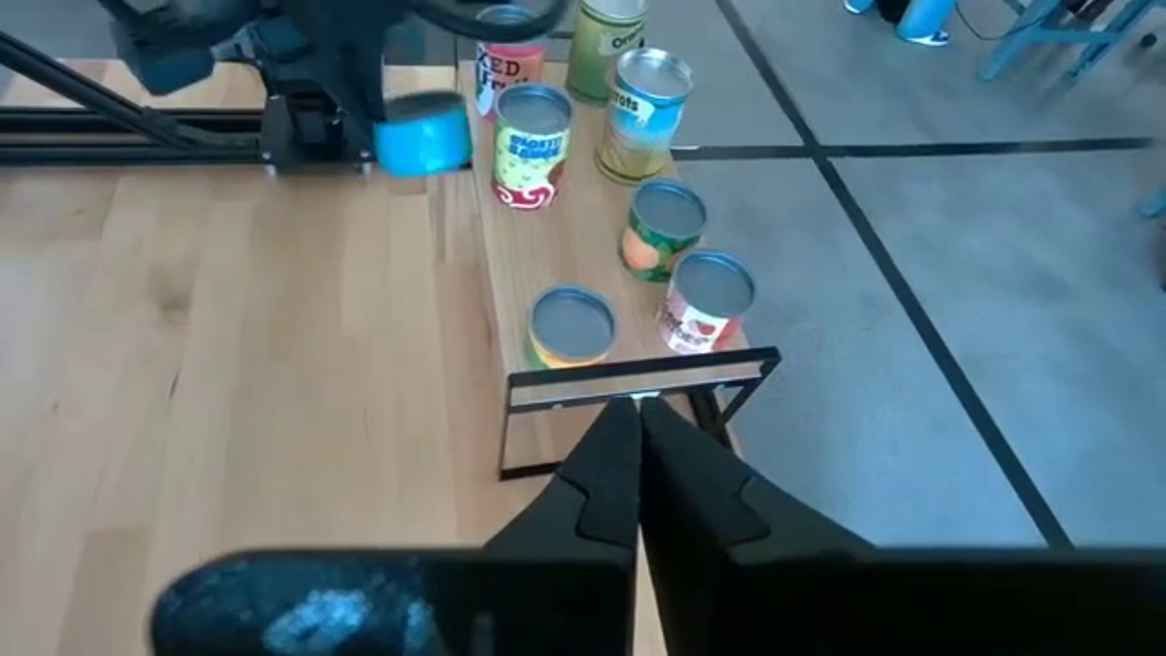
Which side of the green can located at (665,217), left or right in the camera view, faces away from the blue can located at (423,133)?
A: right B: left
A
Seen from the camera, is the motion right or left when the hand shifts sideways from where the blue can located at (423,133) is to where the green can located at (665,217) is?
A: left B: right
B
